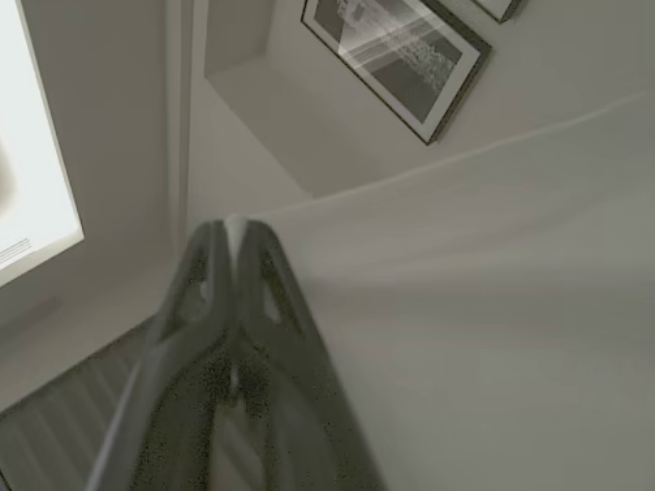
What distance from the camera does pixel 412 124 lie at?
190.0 centimetres

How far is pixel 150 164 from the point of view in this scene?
115.19 inches

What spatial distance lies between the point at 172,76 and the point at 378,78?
0.907m

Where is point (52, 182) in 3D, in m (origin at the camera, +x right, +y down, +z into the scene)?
(-1.190, -0.268, 2.618)

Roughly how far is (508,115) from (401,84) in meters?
0.323

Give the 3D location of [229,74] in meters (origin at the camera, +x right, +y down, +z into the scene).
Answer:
(-0.357, -0.630, 2.282)

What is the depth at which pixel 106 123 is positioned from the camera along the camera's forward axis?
98.04 inches

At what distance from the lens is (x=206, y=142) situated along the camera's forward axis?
8.377ft

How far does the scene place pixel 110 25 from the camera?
2099 millimetres

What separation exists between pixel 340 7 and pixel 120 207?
1673 mm

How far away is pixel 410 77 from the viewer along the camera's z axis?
5.919 ft

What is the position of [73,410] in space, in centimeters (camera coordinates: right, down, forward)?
(-138.8, 91.3, 340.2)

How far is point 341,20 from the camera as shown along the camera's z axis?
189.5 cm

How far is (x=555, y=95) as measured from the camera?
1.555 metres

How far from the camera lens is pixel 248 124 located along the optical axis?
219.2cm

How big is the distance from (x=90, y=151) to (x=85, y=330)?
1.363 m
